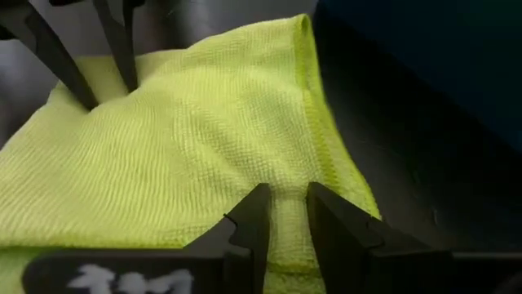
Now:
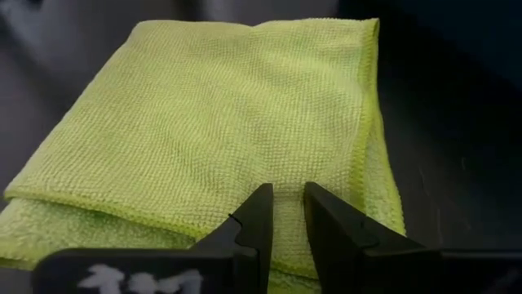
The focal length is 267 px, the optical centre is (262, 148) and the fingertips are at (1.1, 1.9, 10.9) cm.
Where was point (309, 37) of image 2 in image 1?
[244, 45]
